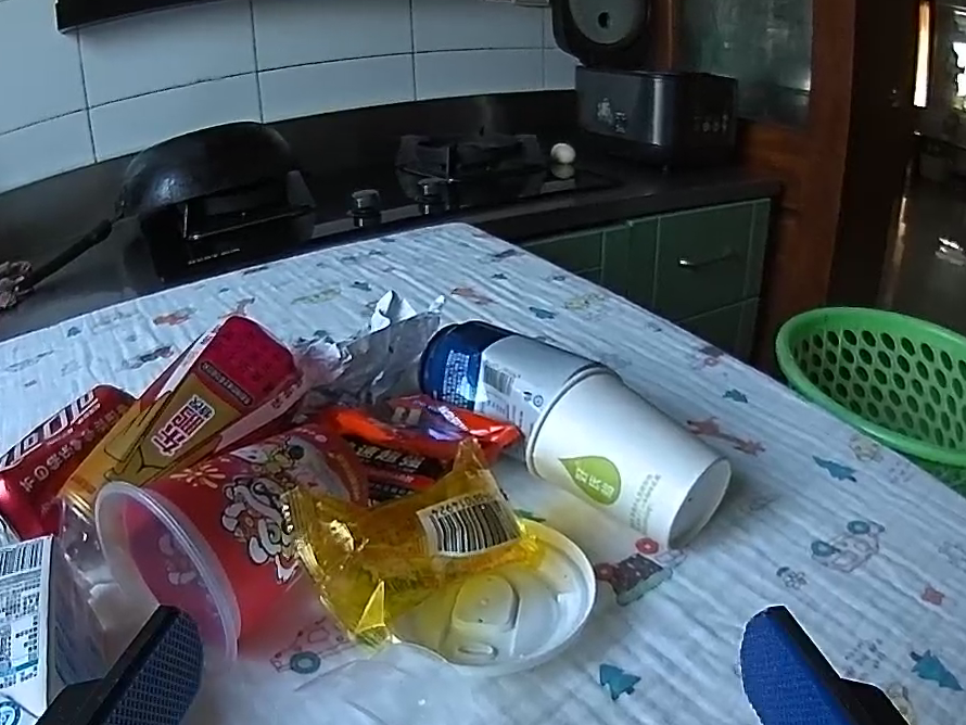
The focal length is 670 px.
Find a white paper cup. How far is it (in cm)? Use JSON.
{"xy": [620, 460], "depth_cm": 30.9}
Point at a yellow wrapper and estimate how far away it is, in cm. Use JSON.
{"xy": [424, 538], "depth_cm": 24.6}
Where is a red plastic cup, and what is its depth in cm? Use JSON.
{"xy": [207, 538], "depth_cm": 23.9}
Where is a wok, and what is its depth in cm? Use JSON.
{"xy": [207, 167], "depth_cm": 87.4}
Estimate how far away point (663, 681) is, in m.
0.26
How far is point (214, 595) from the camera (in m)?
0.23
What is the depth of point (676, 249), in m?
1.10
